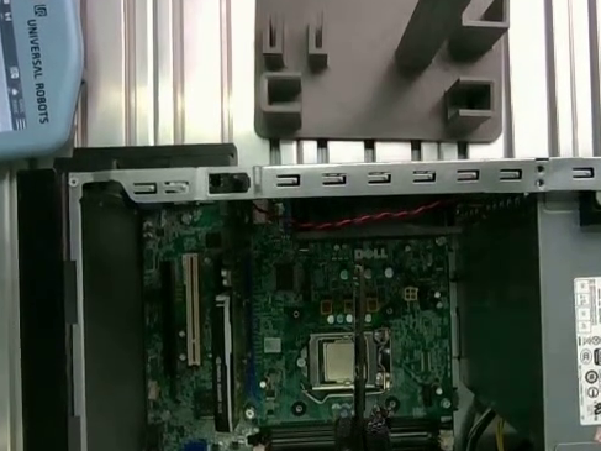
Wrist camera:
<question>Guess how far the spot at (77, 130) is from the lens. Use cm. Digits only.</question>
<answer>41.5</answer>
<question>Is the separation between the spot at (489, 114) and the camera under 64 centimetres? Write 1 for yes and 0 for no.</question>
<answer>1</answer>
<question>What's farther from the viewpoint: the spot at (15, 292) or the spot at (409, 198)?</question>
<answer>spot at (15, 292)</answer>
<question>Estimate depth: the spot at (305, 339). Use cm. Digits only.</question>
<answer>38.8</answer>
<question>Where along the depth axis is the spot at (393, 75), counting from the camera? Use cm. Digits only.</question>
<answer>40.7</answer>
